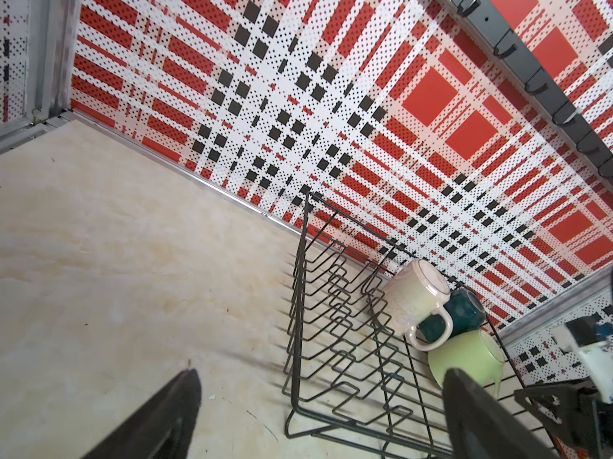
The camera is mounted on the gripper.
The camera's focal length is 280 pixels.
How far from the camera would you say the surface at (276, 153) is?
(A) 54.9cm
(B) 28.3cm
(C) 106.3cm
(A) 54.9cm
Quick one: the surface at (290, 26) nearer the lens than the surface at (609, 252)?
(A) No
(B) Yes
(B) Yes
Taking the surface at (509, 432) as the reference, how far behind it is the surface at (92, 99) in depth?
(A) 158.7cm
(B) 42.5cm
(C) 82.1cm
(B) 42.5cm
Straight-line distance, the surface at (56, 402) to the surface at (276, 153)?
(A) 23.2cm
(B) 6.5cm
(C) 43.9cm
(D) 12.3cm
(C) 43.9cm
Is it the surface at (56, 402) or the surface at (369, 387) that's closer to the camera?
(A) the surface at (56, 402)
(B) the surface at (369, 387)
(A) the surface at (56, 402)
